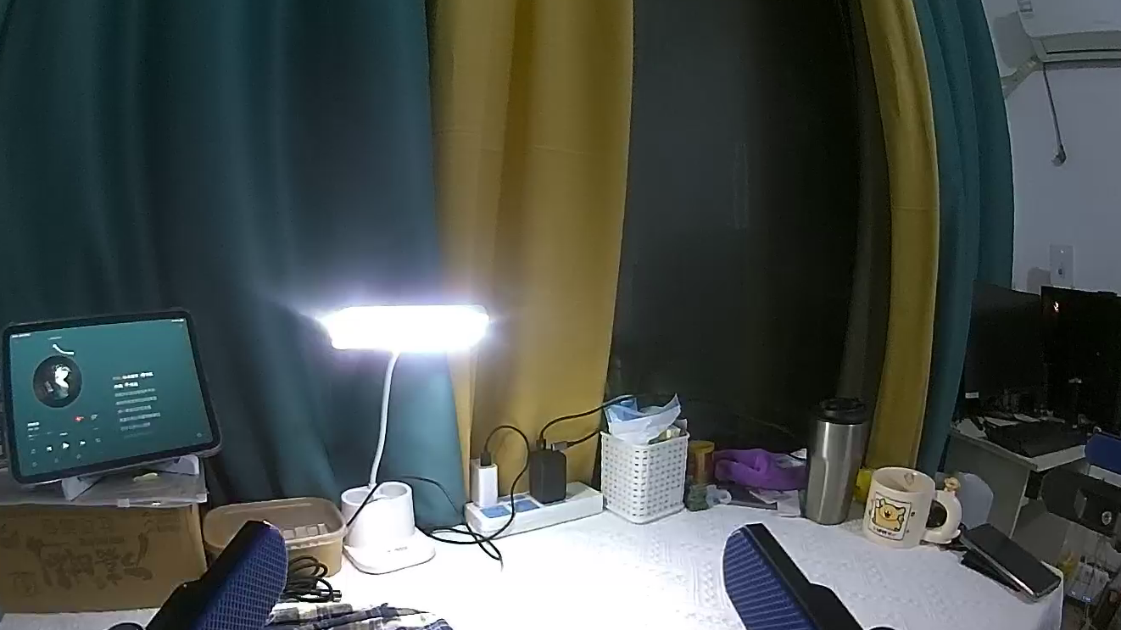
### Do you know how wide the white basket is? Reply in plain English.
Around 4.7 inches across.

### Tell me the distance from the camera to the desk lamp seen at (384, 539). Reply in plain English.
23.6 inches, roughly.

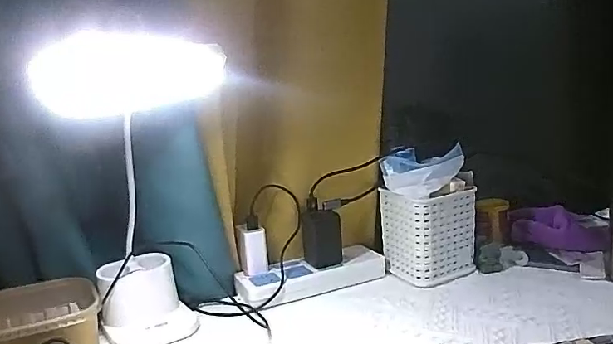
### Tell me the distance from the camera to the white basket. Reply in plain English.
24.0 inches, roughly.

